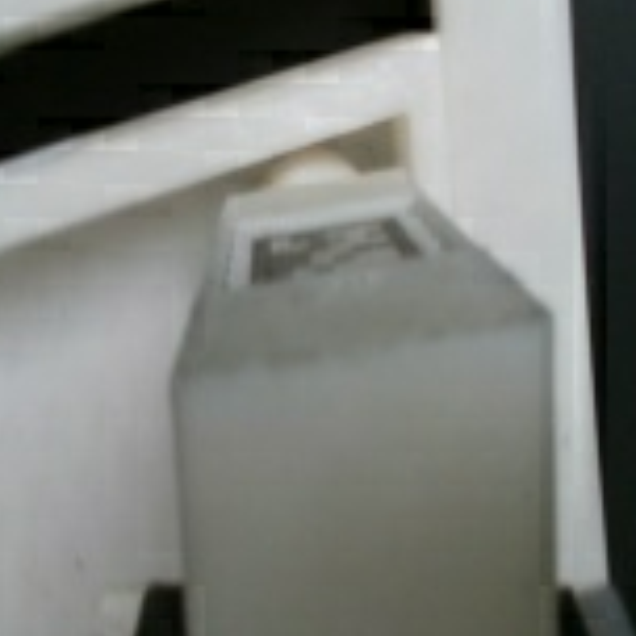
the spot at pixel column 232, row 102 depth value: 114 mm
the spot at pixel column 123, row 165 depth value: 116 mm
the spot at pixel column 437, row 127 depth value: 112 mm
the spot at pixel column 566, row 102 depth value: 109 mm
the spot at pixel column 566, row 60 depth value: 109 mm
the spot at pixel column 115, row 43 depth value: 126 mm
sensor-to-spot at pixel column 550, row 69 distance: 108 mm
